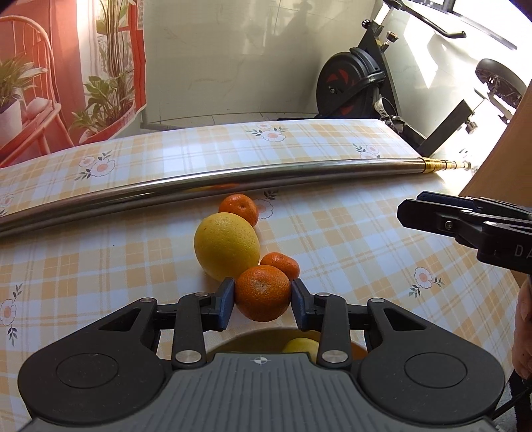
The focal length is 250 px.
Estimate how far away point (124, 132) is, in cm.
87.7
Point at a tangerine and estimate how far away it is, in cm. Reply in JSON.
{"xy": [263, 292], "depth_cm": 13.2}
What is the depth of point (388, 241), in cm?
28.1
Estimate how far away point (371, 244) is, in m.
0.274
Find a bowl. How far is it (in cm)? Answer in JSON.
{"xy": [253, 339], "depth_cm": 16.9}
